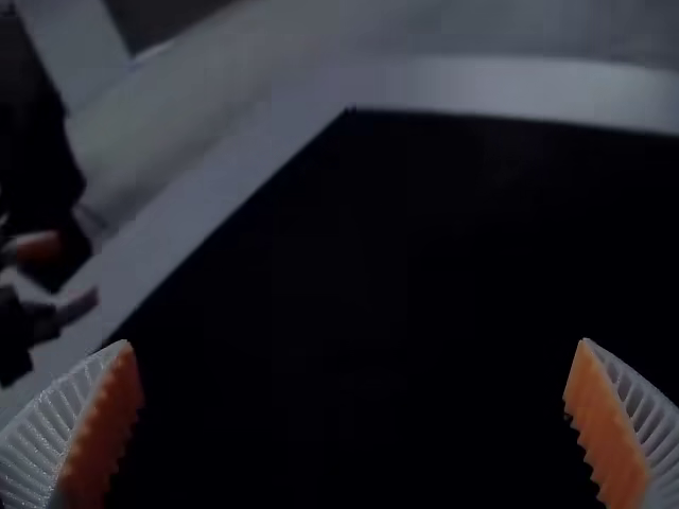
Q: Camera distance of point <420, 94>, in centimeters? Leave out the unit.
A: 99.9
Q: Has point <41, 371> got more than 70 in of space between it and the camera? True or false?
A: false
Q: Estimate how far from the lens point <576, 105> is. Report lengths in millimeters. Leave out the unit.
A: 819
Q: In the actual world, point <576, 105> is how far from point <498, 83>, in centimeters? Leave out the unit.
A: 18.1
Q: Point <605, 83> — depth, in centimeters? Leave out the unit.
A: 85.6
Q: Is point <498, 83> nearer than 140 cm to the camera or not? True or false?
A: true
